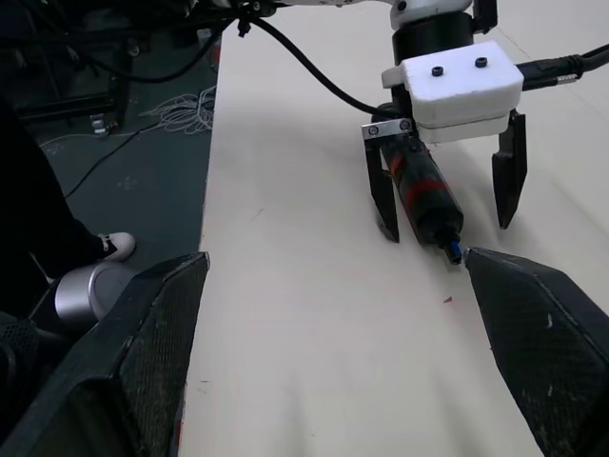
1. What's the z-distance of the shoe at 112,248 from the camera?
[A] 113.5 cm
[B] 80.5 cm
A
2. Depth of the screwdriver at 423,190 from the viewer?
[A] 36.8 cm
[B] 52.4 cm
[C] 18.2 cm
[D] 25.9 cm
D
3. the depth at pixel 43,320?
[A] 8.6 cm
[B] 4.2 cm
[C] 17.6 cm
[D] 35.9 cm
D
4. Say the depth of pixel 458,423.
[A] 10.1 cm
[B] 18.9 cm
B
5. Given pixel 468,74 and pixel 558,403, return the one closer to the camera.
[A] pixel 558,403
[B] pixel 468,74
A
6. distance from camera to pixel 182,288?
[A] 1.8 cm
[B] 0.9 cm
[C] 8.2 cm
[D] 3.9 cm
C
